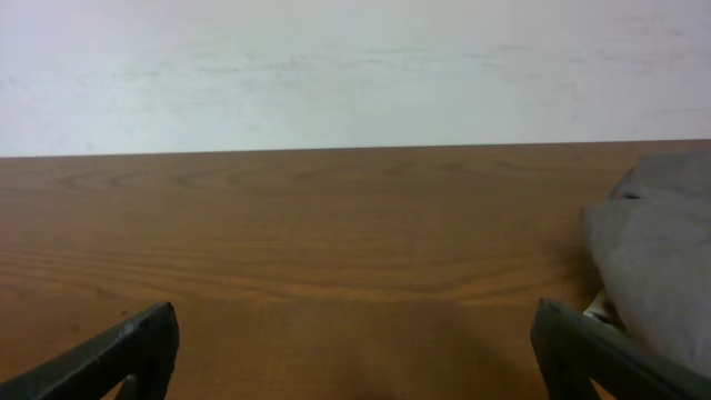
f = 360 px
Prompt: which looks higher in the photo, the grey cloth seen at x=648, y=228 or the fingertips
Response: the grey cloth seen at x=648, y=228

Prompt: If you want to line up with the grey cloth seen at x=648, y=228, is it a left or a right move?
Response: right

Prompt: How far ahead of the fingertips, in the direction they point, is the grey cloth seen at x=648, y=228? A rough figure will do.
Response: about 13 cm

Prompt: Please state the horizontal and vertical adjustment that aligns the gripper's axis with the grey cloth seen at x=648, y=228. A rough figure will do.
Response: 19 cm right, 4 cm down

